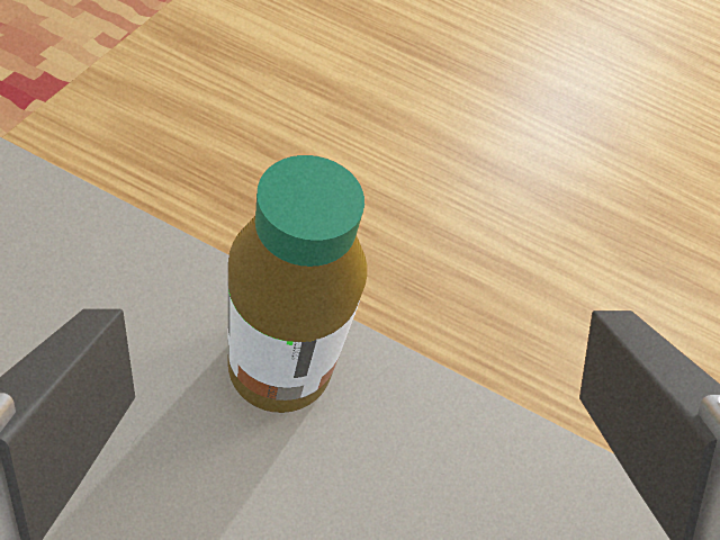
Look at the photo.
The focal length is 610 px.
1. hey which is further back, the bottle at pixel 295,282 or the spot at pixel 66,308
Comparing how far the bottle at pixel 295,282 and the spot at pixel 66,308 are from the camera, the farther is the spot at pixel 66,308.
2. From this vantage point, how far off is the spot at pixel 30,339? A rough figure will do.
The spot at pixel 30,339 has a depth from the camera of 25 centimeters.
3. Please tell me the depth of the spot at pixel 408,190 as seen from the camera. A rough figure will do.
The range from the camera to the spot at pixel 408,190 is 33 centimeters.
4. Give me the direct distance from the spot at pixel 66,308 to the bottle at pixel 295,282. A rough figure will do.
The bottle at pixel 295,282 lies at a distance from the spot at pixel 66,308 of about 13 centimeters.
5. Let me know whether the spot at pixel 641,249 is farther from the camera than 14 centimeters. (Y/N)
Y.
